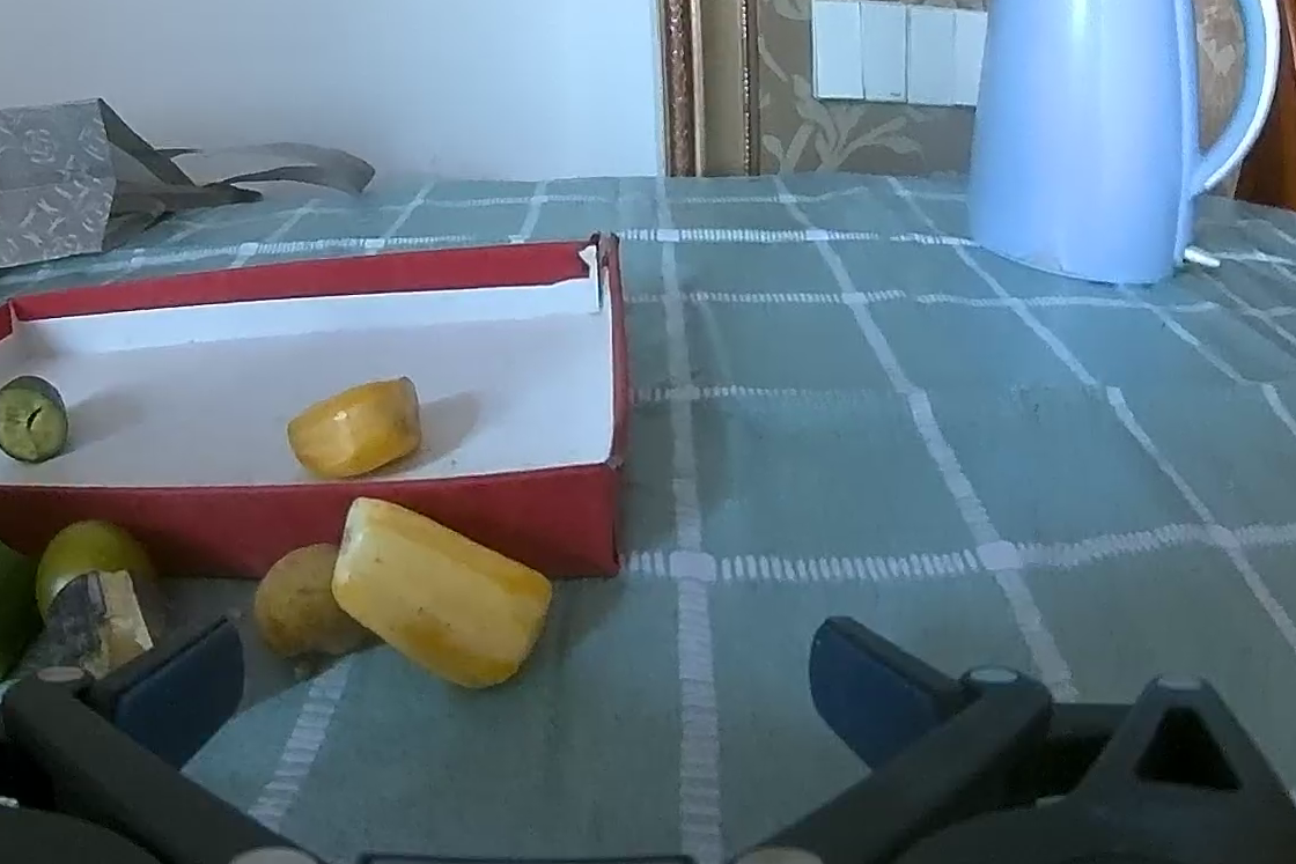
> If this picture were projected onto a screen, which side would the blue kettle be on for the audience in front: right or left?
right
> In the camera image, the yellowish fruit at column 79, row 548 is absent from which side of the blue kettle: left or right?
right
> Taking image rows numbered from the top, is the row of the blue kettle minus the row of the yellow fruit chunk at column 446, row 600 negative or positive?
negative
> Suppose a pointer is wrongly resting on the yellow fruit chunk instead of the yellowish fruit at column 79, row 548. To fix it, should it slide right or left in the picture?
left
